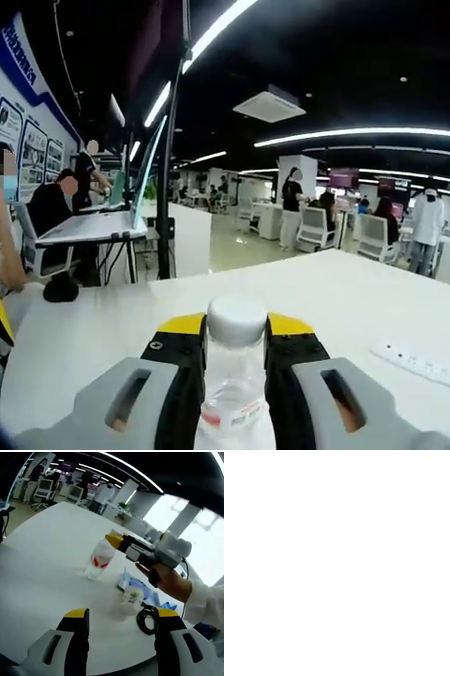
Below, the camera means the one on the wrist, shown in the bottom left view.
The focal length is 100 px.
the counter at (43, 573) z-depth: 9.2 inches
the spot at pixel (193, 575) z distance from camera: 70.4 inches
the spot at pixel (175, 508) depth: 103.9 inches
